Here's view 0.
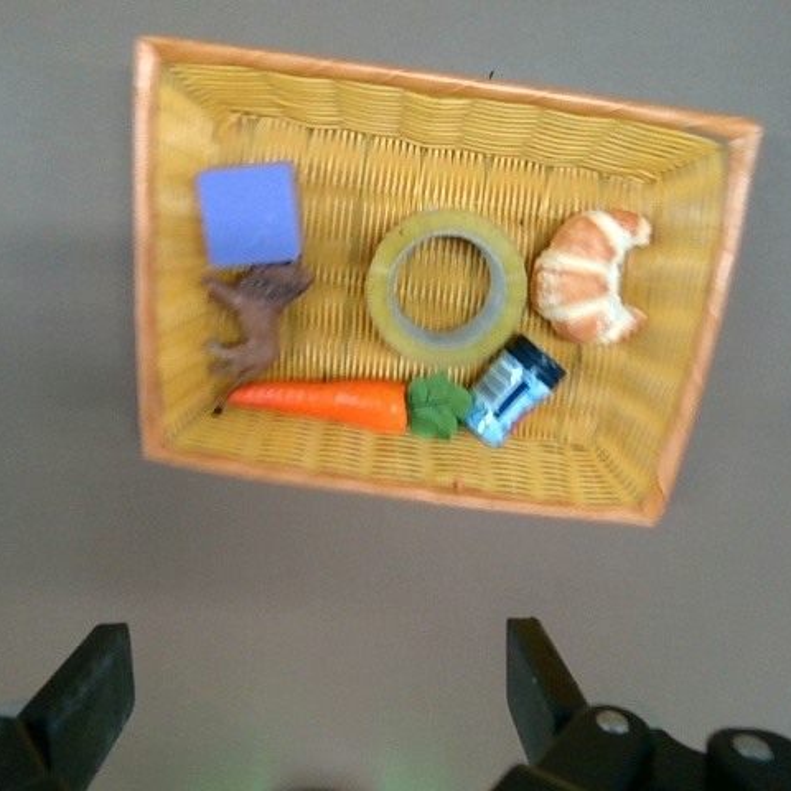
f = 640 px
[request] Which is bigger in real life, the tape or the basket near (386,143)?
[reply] basket
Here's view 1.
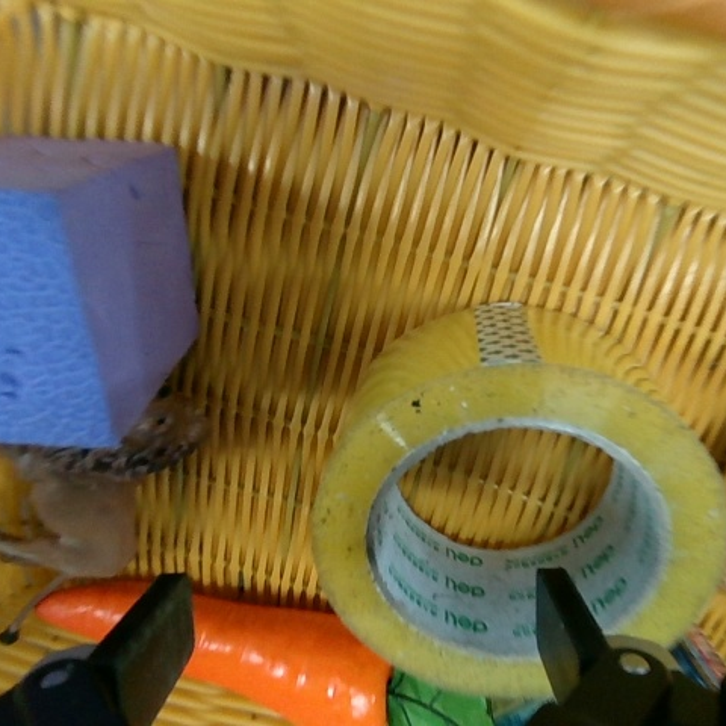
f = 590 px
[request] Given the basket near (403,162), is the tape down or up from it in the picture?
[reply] down
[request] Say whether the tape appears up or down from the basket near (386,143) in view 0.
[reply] down
